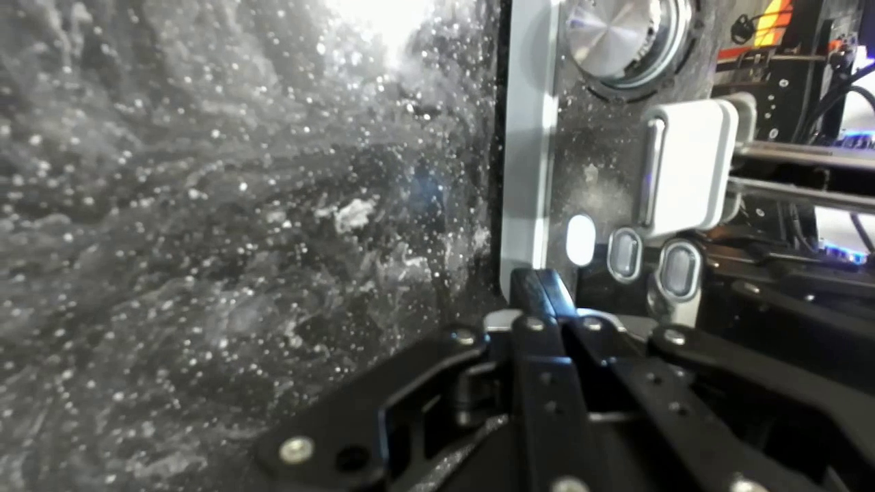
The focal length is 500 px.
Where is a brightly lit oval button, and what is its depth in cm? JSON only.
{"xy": [582, 239], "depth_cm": 16.4}
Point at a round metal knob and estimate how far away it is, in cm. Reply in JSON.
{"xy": [608, 37], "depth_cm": 13.0}
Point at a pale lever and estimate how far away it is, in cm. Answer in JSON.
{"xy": [690, 163], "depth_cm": 11.6}
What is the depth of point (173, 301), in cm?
13.8
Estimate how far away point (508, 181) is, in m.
0.18
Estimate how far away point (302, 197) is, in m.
0.15
